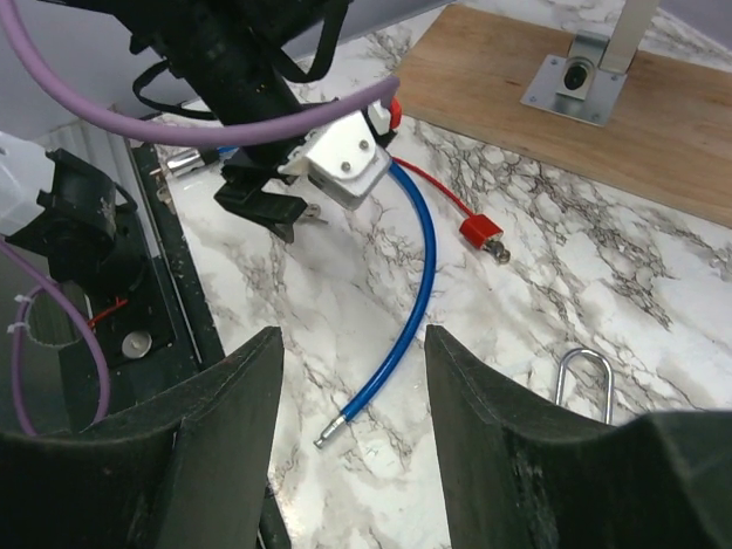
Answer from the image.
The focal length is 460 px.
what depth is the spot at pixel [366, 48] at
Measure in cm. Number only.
65.4
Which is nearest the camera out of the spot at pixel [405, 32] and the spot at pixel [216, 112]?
spot at pixel [216, 112]
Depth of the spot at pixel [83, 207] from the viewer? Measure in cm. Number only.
38.3
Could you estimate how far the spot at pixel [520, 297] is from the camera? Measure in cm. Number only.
44.3
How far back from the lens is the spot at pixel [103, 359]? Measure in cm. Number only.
43.9
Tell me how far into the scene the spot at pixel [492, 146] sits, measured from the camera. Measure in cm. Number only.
54.1
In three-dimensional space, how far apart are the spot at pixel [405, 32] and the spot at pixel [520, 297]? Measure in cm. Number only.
44.5
